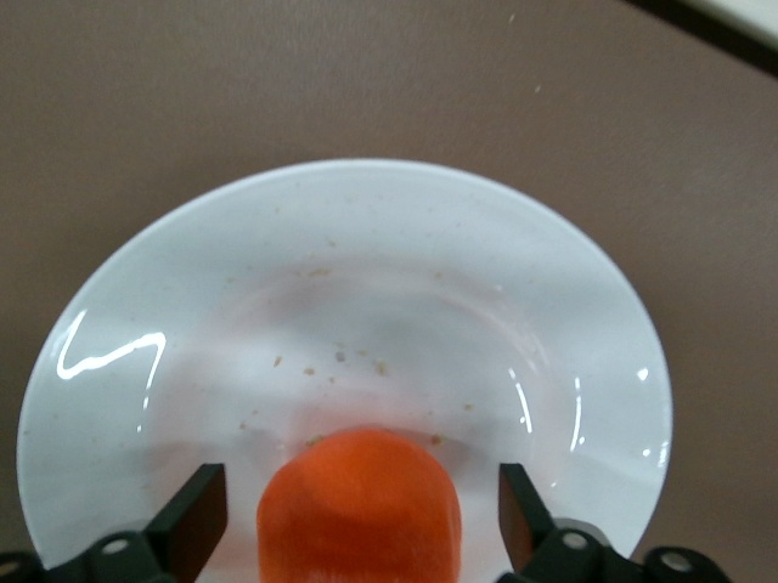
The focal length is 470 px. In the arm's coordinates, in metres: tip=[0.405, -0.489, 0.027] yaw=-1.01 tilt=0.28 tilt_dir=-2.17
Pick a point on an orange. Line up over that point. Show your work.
Orange: pixel (360, 510)
Spot straight below the gripper: (363, 474)
Error right in the picture ≈ -0.003 m
Error up in the picture ≈ 0.007 m, ignoring height (the point only appears below the landing spot because of the viewpoint)
Picture right, in the arm's axes = (cos(yaw), sin(yaw)) = (cos(-1.01), sin(-1.01)) = (0.532, -0.847)
Picture up, in the arm's axes = (-sin(yaw), cos(yaw)) = (0.847, 0.532)
Move = error right * picture right + error up * picture up = -0.003 * (0.532, -0.847) + 0.007 * (0.847, 0.532) = (0.004, 0.006) m
Goal = tip + move = (0.405, -0.489) + (0.004, 0.006) = (0.409, -0.483) m
Length of the move = sqrt(0.004^2 + 0.006^2) = 0.007 m
Lined up to begin with (within 0.02 m)? 0.007 < 0.02, so yes
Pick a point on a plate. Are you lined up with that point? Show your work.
Plate: pixel (365, 243)
Spot straight below the gripper: (363, 474)
Error right in the picture ≈ 0.005 m
Error up in the picture ≈ 0.077 m
Picture right, in the arm's axes = (cos(yaw), sin(yaw)) = (cos(-1.01), sin(-1.01)) = (0.532, -0.847)
Picture up, in the arm's axes = (-sin(yaw), cos(yaw)) = (0.847, 0.532)
Move = error right * picture right + error up * picture up = 0.005 * (0.532, -0.847) + 0.077 * (0.847, 0.532) = (0.068, 0.037) m
Goal = tip + move = (0.405, -0.489) + (0.068, 0.037) = (0.473, -0.452) m
Length of the move = sqrt(0.068^2 + 0.037^2) = 0.077 m
Lined up (within 0.02 m)? 0.077 >= 0.02, so no
